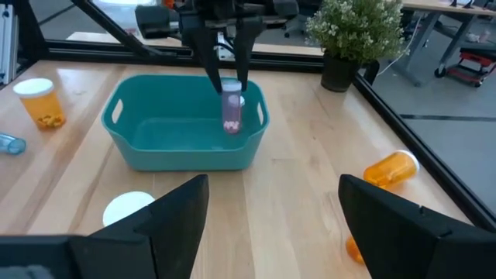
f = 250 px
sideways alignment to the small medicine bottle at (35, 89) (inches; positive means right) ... -12.2
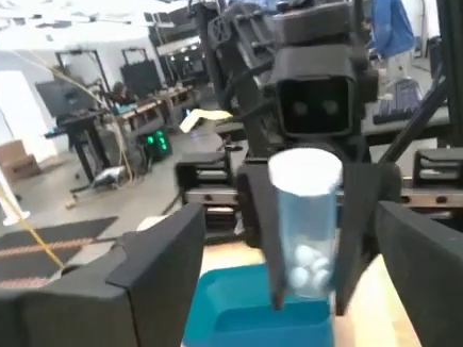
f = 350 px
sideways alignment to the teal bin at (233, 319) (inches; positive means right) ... -2.0
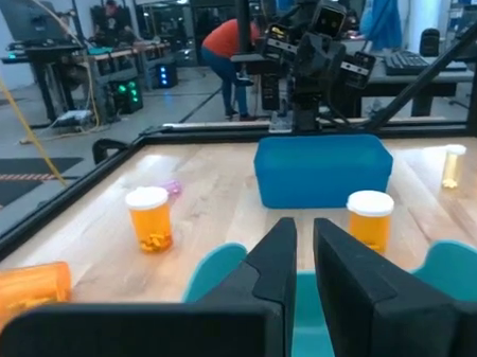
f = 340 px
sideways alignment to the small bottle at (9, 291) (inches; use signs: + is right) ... -9.5
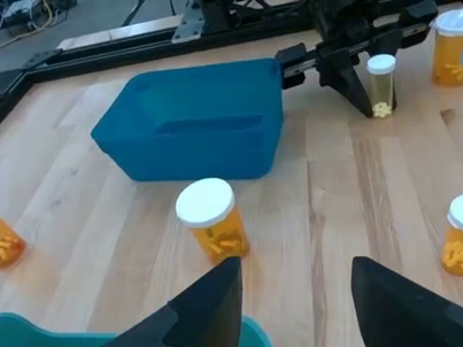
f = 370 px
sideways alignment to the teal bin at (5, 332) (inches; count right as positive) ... -6.9
